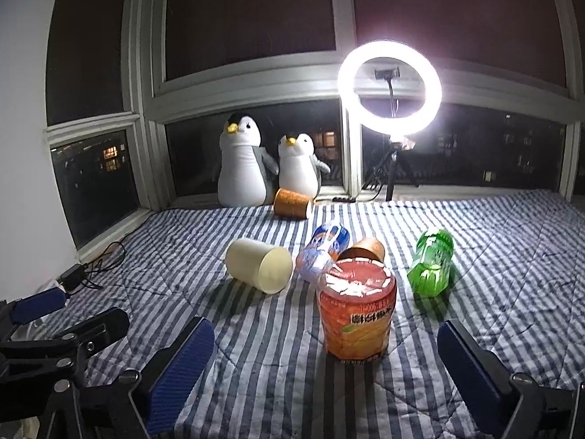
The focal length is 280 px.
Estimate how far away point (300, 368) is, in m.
0.29
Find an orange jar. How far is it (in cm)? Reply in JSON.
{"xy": [358, 309], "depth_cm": 25.0}
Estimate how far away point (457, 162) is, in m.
0.84
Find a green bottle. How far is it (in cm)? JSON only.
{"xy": [431, 262], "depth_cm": 37.5}
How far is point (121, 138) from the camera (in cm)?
72.4
